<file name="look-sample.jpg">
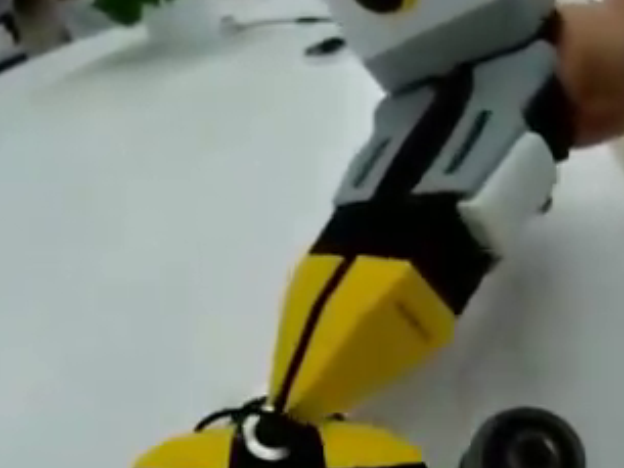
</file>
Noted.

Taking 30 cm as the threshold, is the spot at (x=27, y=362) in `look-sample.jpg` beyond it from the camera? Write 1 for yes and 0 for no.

0

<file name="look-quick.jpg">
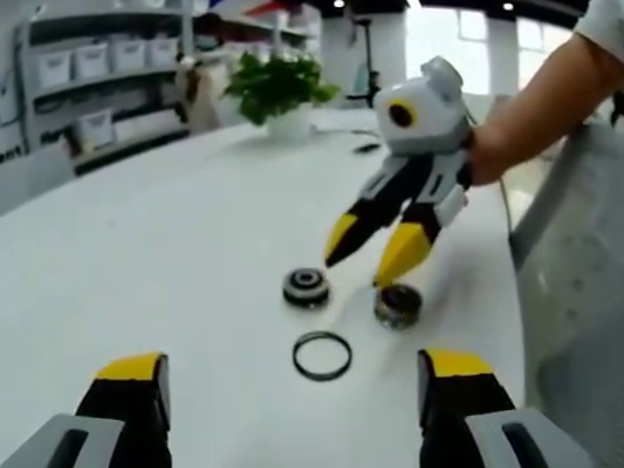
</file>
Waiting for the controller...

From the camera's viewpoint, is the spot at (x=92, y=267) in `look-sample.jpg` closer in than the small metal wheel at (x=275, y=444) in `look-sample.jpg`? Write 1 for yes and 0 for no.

0

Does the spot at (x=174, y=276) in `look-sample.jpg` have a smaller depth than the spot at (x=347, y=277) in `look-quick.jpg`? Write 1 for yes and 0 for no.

1

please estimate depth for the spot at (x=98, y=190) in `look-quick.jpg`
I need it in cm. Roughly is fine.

62 cm

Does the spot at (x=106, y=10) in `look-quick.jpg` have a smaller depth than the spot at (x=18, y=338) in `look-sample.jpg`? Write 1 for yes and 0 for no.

0

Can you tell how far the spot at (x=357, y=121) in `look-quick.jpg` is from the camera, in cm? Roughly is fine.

124 cm

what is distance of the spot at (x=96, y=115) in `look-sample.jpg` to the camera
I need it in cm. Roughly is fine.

44 cm

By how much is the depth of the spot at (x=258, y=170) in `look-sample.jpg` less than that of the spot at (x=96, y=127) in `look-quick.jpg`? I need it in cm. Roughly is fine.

138 cm

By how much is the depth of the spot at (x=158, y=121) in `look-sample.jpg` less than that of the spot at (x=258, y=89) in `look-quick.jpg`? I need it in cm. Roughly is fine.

39 cm

